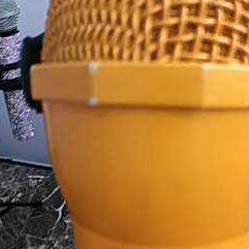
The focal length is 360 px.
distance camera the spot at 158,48 46 millimetres from the camera.
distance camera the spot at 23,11 746 millimetres from the camera.
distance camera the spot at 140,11 47 millimetres from the camera.
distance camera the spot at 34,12 741 millimetres from the camera.
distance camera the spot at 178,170 46 millimetres from the camera.
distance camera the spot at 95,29 48 millimetres from the camera.
